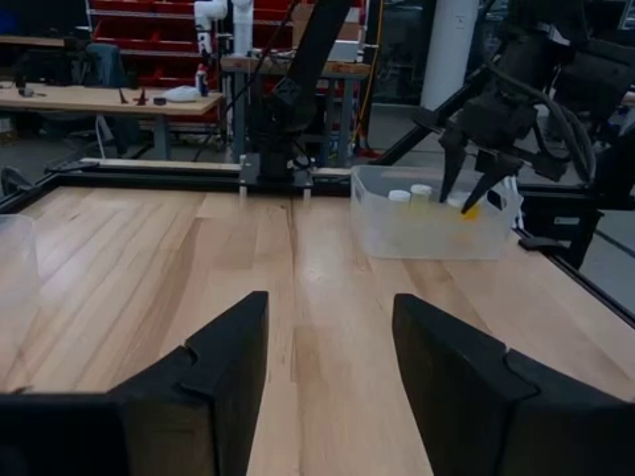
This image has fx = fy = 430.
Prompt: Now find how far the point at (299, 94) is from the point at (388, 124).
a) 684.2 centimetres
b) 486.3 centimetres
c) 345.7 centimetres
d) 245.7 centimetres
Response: c)

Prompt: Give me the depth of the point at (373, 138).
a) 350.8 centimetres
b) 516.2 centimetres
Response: a)

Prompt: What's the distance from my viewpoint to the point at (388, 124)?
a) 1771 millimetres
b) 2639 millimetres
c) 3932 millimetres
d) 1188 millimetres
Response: c)

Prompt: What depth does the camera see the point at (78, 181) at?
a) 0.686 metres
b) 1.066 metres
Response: a)

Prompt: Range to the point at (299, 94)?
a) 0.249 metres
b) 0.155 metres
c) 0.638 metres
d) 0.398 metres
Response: c)

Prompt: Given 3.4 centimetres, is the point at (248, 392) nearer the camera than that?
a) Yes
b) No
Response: b)

